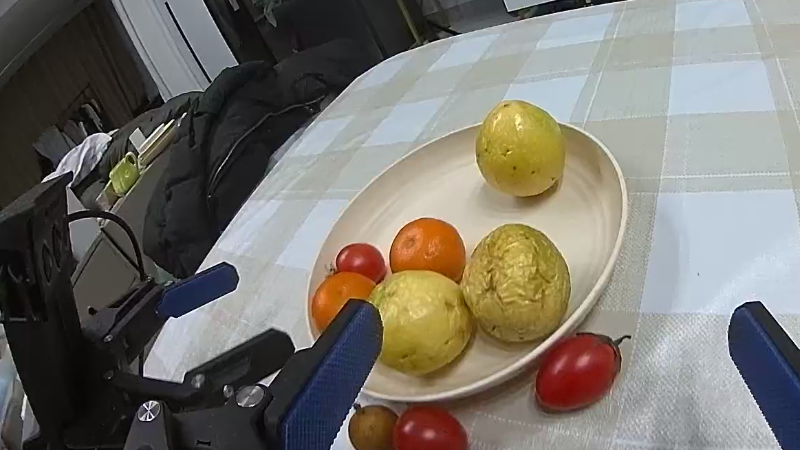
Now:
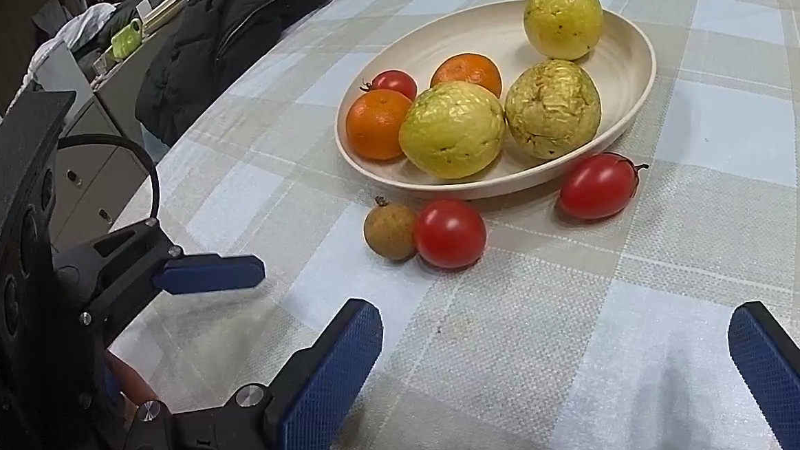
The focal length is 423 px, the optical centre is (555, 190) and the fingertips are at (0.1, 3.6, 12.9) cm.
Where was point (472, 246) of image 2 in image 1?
out of view
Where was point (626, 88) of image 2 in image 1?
[601, 223]
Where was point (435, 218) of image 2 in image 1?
[412, 429]
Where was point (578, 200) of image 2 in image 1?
[556, 395]
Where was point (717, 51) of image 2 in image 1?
[700, 141]
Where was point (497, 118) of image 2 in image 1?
[455, 312]
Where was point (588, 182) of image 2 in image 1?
[565, 372]
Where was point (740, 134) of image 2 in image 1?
[737, 255]
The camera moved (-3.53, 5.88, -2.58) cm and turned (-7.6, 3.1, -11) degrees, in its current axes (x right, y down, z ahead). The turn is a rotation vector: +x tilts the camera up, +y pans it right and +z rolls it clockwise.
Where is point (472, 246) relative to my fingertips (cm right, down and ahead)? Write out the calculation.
Same point in image 1: out of view, so can't triangulate
Estimated depth ≈ 19.3 cm
Right of the camera = (x − centre x) × depth ÷ focal length = (472 − 555) × 19.3 ÷ 423 = -3.8 cm
Down from the camera = (y − centre y) × depth ÷ focal length = (246 − 190) × 19.3 ÷ 423 = 2.6 cm
From the fingertips = (right, down, depth) − fingertips = (-3.8, 2.6, 19.3) − (0.1, 3.6, 12.9) = (-3.9, -1.0, 6.4) cm
If I closed now, would that point be between the fingertips? no
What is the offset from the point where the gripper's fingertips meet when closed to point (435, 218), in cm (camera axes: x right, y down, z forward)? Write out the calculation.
Same point in image 1: (412, 429)
Lens distortion: too large to triangulate
Estimated depth ≈ 19.1 cm
Right of the camera ≈ -5.6 cm
Down from the camera ≈ 1.3 cm
From the fingertips = (right, down, depth) − fingertips = (-5.6, 1.3, 19.1) − (0.1, 3.6, 12.9) = (-5.7, -2.3, 6.2) cm
If I closed now, would that point be between the fingertips? no
